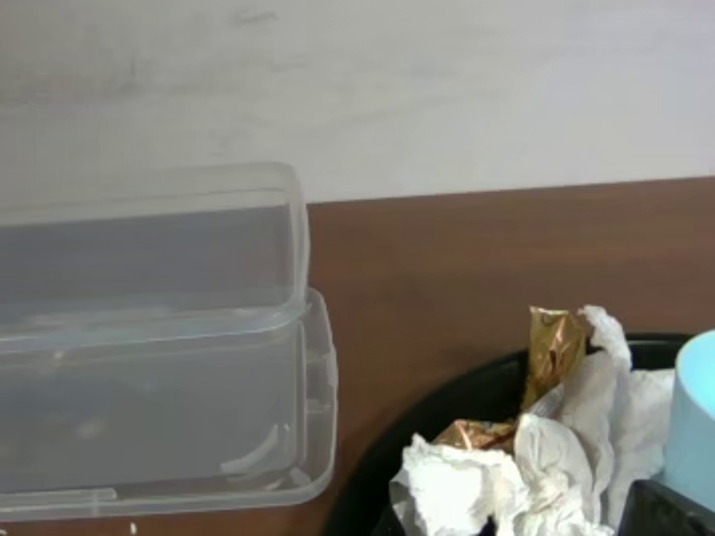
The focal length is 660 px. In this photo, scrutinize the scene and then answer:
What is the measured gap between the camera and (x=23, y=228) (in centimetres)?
42.3

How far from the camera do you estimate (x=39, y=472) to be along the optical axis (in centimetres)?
30.8

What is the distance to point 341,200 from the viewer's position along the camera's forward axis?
60.3cm

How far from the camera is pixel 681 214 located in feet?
1.850

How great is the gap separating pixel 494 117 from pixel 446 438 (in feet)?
1.198

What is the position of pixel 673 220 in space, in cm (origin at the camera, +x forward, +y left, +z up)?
(55.7, -25.8, 3.8)

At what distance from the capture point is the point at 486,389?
0.335m

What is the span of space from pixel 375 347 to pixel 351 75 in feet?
0.819

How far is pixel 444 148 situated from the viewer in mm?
591

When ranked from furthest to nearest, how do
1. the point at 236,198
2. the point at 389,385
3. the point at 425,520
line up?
the point at 236,198, the point at 389,385, the point at 425,520

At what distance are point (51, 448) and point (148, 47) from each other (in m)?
0.341

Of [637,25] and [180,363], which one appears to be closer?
[180,363]

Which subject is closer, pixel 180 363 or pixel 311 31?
pixel 180 363

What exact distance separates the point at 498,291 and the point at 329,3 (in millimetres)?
260

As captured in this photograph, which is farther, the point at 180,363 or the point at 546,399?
the point at 546,399

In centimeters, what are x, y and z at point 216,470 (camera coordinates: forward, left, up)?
(31.9, 7.1, -10.1)

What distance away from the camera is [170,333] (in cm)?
26.2

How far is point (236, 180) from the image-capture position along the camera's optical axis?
576 mm

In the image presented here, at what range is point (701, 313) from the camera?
1.437ft

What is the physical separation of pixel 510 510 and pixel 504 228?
0.325m

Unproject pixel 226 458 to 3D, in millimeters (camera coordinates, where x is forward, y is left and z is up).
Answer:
(316, 65, -94)

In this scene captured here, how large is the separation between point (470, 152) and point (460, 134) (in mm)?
20

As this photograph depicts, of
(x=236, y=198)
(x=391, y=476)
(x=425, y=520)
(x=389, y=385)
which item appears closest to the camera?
(x=425, y=520)
